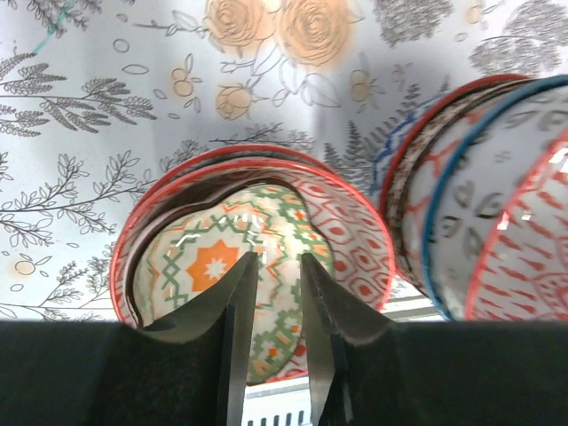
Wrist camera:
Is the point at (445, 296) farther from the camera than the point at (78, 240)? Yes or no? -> No
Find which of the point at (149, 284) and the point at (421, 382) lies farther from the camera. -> point at (149, 284)
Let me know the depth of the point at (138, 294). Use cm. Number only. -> 14.3
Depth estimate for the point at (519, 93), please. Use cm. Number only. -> 12.4
